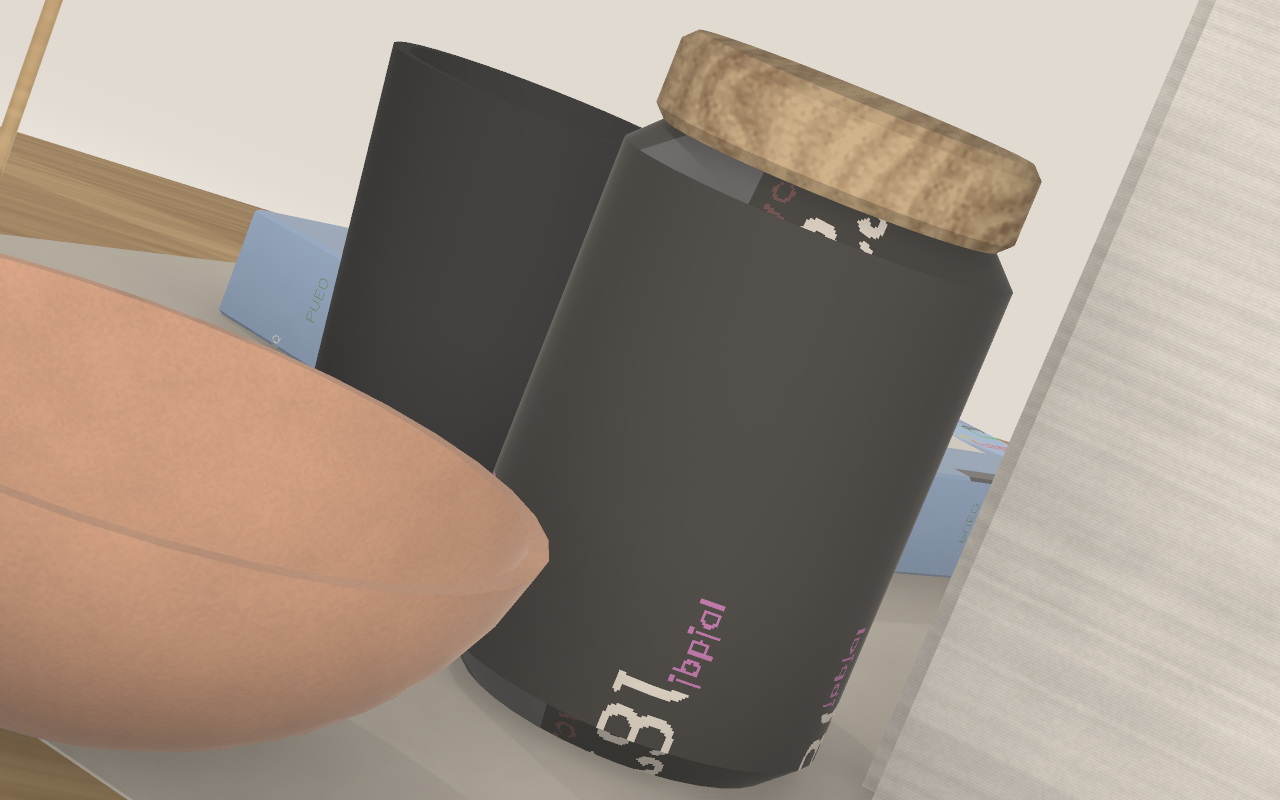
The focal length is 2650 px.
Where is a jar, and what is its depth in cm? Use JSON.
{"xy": [745, 411], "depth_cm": 39.9}
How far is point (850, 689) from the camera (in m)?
0.51
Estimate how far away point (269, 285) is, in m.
0.61
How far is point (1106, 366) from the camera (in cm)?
43.2
